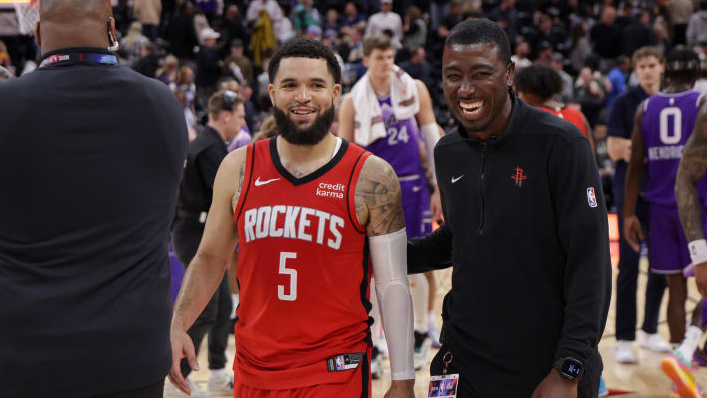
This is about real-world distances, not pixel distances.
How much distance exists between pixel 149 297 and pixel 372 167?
3.35 feet

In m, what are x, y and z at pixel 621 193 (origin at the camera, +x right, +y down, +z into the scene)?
(2.18, -0.04, 6.83)

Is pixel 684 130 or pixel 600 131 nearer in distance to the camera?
pixel 684 130

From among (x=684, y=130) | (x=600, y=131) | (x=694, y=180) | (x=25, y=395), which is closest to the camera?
(x=25, y=395)

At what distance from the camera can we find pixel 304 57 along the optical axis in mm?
3117

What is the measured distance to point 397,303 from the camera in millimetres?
3067

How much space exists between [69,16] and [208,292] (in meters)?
1.21

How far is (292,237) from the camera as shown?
9.73 feet

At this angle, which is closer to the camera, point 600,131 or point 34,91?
point 34,91

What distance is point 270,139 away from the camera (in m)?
3.27

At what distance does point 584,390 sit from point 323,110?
4.38ft

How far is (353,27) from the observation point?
1752cm

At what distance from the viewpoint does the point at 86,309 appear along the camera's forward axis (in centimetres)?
230

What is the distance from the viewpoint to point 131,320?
2369mm

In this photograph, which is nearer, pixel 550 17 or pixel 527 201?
pixel 527 201

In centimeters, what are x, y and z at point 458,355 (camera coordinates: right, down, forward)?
(36, 54, 289)

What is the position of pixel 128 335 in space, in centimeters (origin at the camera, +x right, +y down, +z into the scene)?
(-64, 39, 236)

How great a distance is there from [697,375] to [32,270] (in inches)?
211

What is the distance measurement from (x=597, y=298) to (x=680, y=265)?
387cm

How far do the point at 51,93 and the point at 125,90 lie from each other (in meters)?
0.20

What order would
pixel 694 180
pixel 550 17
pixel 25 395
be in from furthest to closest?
1. pixel 550 17
2. pixel 694 180
3. pixel 25 395

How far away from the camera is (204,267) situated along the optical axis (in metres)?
3.18

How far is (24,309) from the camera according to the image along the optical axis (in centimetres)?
226
